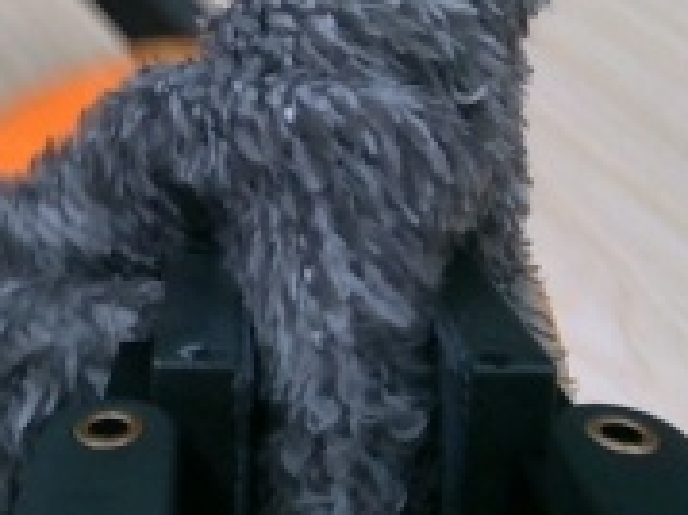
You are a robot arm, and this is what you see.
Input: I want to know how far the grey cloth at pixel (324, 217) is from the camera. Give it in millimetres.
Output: 82
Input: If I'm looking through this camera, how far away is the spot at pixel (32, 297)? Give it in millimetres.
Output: 90
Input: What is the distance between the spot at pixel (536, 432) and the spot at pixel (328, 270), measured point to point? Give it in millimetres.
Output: 23
